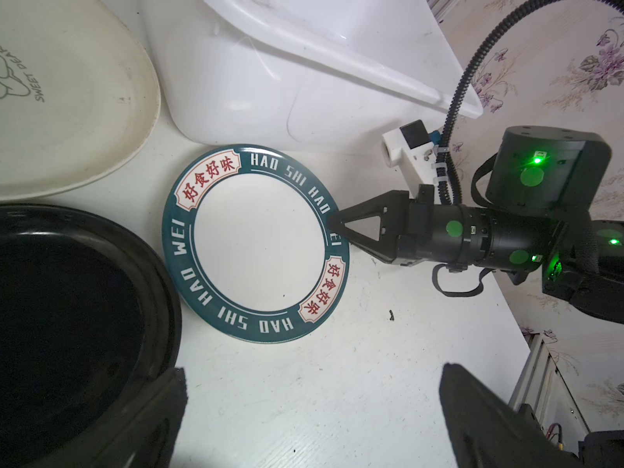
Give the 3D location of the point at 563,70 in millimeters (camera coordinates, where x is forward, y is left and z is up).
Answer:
(493, -482, 293)

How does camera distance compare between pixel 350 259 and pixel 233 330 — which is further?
pixel 350 259

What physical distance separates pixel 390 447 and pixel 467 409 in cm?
24.4

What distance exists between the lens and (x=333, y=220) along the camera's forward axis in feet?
0.960

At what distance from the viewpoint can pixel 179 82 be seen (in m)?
0.197

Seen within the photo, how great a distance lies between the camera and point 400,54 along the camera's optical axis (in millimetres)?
458

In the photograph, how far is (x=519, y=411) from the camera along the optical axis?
42.3cm

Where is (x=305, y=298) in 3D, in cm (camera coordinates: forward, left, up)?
(26.2, 0.6, -5.9)

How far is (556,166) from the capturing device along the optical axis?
19.3 cm

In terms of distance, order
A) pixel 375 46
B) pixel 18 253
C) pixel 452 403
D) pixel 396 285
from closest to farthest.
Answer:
pixel 452 403
pixel 18 253
pixel 396 285
pixel 375 46

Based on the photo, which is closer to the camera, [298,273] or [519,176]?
[519,176]

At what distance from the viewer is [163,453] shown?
0.083 meters

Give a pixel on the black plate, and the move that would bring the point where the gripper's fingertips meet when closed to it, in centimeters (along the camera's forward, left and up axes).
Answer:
[47, 324], offset (6.2, 15.6, 0.0)

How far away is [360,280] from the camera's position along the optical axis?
323mm

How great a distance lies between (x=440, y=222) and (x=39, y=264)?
11.74 inches

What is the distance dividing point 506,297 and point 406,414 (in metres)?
0.495

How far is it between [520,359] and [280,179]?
54.8 cm

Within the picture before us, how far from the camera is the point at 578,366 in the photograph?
556 mm
